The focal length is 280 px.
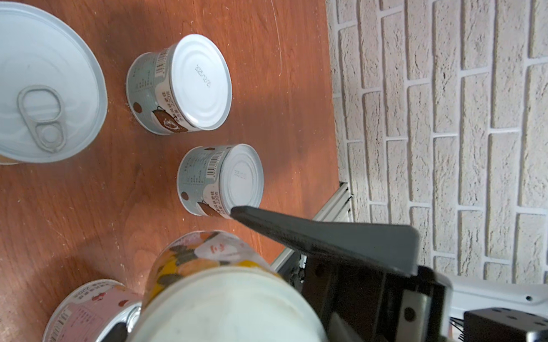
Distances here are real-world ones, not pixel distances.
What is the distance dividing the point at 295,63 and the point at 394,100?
29.4 cm

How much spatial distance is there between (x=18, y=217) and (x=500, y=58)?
765 millimetres

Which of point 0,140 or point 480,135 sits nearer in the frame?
point 0,140

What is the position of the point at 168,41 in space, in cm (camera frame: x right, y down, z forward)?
(-11.0, -12.5, 27.7)

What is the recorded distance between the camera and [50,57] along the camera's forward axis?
0.442 feet

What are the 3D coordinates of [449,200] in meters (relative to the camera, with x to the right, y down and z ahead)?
(0.389, 0.063, 0.712)

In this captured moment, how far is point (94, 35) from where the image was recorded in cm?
21.0

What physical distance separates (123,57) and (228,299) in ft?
0.773

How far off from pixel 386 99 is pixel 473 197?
269 mm

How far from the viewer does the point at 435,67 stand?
651 millimetres

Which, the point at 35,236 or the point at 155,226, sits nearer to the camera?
the point at 35,236

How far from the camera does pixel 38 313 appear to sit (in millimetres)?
177

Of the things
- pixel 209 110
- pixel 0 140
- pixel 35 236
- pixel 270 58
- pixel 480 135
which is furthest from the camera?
pixel 480 135

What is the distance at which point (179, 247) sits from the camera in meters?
0.115

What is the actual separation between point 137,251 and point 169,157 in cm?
9.2

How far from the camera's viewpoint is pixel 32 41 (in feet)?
0.417

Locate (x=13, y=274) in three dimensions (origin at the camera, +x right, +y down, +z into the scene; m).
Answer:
(-0.176, 0.065, 0.164)

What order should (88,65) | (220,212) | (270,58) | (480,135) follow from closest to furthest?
(88,65)
(220,212)
(270,58)
(480,135)

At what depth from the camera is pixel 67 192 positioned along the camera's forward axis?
0.193 metres

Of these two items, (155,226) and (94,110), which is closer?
(94,110)

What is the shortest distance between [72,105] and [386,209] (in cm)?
76.6

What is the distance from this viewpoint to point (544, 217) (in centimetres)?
64.3

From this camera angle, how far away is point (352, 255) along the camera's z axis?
0.126 meters
